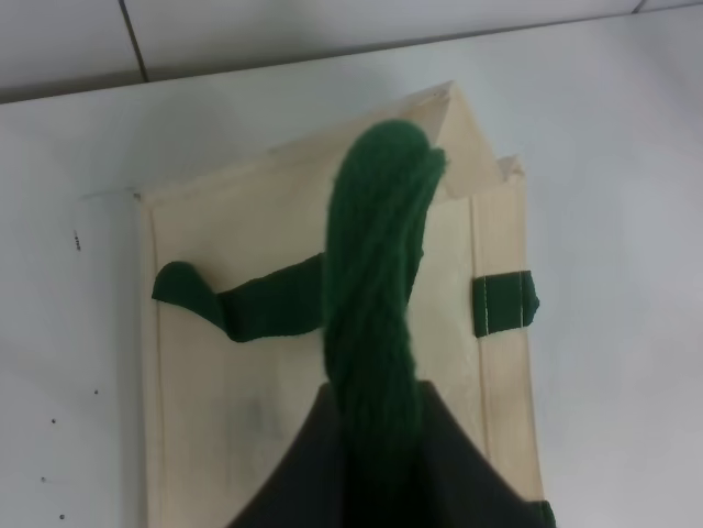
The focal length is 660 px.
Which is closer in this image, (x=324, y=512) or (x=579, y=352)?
(x=324, y=512)

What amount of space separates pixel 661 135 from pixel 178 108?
1.153 ft

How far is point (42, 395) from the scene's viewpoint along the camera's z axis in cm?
41.1

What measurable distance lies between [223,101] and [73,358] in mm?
198

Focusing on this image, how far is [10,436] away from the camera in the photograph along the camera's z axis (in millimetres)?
402

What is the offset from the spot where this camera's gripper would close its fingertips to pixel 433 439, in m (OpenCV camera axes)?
(0.008, -0.005, -0.027)

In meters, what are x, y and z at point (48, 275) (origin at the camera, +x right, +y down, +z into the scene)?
(-0.196, 0.005, 0.426)

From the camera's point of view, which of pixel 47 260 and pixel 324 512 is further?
pixel 47 260

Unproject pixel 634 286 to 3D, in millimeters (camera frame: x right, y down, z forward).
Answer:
(191, 13, 465)

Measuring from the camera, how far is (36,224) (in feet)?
1.416

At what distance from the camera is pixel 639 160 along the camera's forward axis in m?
0.490

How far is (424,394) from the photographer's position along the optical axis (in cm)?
11.2

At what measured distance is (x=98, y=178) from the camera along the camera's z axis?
1.457 feet

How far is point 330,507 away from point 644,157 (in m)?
0.474

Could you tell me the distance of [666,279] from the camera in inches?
18.51

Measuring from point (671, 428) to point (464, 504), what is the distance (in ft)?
1.374

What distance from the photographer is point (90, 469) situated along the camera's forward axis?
406 mm

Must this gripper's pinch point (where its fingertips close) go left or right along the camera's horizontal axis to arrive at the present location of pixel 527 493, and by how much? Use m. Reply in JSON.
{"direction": "right", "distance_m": 0.102}

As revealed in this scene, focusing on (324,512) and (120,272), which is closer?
(324,512)

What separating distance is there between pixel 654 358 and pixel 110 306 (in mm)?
362

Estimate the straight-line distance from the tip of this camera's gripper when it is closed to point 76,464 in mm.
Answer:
342

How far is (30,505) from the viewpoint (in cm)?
39.6

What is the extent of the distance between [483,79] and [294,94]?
0.450 feet

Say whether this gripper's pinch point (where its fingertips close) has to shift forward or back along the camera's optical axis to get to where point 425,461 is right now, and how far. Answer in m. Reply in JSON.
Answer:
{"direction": "back", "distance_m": 0.031}

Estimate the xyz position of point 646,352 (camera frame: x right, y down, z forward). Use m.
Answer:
(0.195, 0.057, 0.455)
